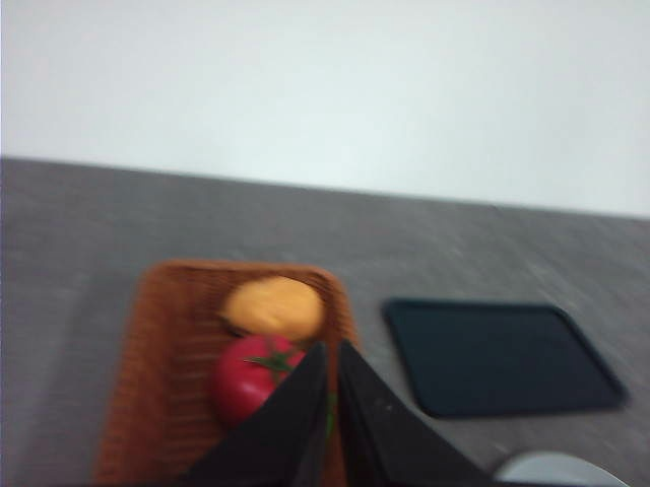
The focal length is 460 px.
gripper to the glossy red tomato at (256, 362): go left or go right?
Left.
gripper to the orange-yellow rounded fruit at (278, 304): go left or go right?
Left.
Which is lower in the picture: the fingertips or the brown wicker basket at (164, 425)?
The brown wicker basket at (164, 425).
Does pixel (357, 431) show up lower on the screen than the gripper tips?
Yes.
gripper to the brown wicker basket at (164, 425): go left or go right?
Left.
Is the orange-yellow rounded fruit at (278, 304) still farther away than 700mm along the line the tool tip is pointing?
No.
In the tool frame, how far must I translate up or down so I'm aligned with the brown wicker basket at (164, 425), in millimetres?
200mm down.
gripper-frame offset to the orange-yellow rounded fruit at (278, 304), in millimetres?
52mm to the left, 134mm down, 280mm forward.
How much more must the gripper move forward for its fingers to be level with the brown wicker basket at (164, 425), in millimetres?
Approximately 196mm.
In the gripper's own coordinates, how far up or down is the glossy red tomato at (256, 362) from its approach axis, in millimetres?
144mm down.
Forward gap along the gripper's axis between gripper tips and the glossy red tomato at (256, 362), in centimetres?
Approximately 20.3cm.
